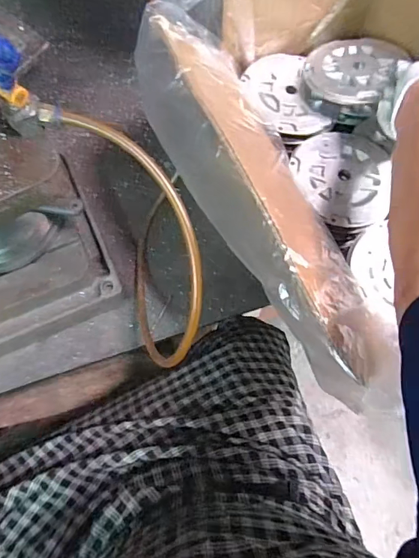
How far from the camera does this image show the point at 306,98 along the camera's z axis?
58.0 centimetres

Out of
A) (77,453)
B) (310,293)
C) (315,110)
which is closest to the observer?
(310,293)

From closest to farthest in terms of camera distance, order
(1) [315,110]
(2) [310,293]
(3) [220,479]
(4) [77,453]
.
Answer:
(2) [310,293]
(3) [220,479]
(1) [315,110]
(4) [77,453]

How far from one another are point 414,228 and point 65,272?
464 millimetres

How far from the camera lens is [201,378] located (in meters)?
0.659

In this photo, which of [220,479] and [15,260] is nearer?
[220,479]

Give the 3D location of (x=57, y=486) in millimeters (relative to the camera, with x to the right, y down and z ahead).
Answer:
(-206, 281, 585)

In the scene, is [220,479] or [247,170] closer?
[247,170]

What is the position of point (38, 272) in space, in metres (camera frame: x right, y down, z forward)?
(-0.250, -0.009, 0.630)

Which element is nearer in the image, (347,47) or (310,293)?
(310,293)

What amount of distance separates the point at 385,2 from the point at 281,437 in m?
0.599

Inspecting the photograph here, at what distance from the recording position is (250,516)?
39.0 cm

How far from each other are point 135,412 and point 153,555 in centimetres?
31.2

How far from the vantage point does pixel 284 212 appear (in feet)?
1.367

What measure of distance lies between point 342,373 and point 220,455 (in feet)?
0.805

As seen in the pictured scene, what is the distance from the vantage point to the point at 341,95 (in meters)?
0.538

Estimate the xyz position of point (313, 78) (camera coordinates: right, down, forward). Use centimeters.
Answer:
(13.7, -26.6, 57.0)

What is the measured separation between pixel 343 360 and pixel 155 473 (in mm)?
314

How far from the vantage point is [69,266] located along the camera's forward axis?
24.35 inches

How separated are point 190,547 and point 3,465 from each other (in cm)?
44.1

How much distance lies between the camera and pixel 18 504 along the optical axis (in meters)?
0.587

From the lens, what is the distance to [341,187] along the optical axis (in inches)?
21.22

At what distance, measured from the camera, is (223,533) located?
0.366 metres
